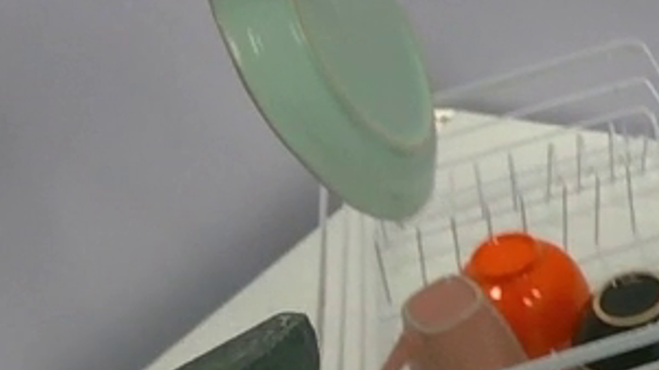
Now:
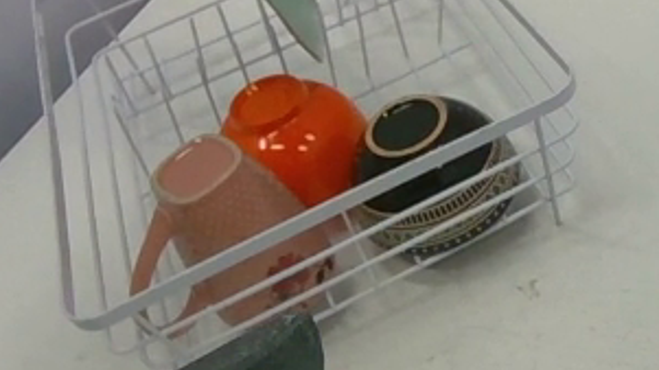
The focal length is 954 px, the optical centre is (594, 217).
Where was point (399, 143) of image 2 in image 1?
[622, 311]
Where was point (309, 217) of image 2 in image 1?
[532, 368]
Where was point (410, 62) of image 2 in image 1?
[636, 235]
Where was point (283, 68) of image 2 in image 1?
[523, 225]
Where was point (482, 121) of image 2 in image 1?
out of view
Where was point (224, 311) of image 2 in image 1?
out of view
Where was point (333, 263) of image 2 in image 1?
out of view
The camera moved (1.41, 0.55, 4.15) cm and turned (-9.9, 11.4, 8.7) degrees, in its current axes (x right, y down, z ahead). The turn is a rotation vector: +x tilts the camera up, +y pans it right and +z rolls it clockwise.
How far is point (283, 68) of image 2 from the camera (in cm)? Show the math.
In image 1: (523, 225)
Lens distortion: small
Corrected for the turn = (523, 225) rotated by (9.9, -11.4, -8.7) degrees = (314, 82)
Parallax in x = 314 - 283 = 31 px
Pixels from centre = 314 - 594 = -280 px
Depth = (focal length * move right - pixels from centre * move ahead) / parallax = (954 * 1.41 - (-280) * 4.15) / 31 = (1345.14 - (-1162)) / 31 = 2507.14 / 31 = 80.9 cm
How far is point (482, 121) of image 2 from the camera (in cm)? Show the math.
In image 1: out of view, so can't triangulate
Depth by eye: about 60.0 cm
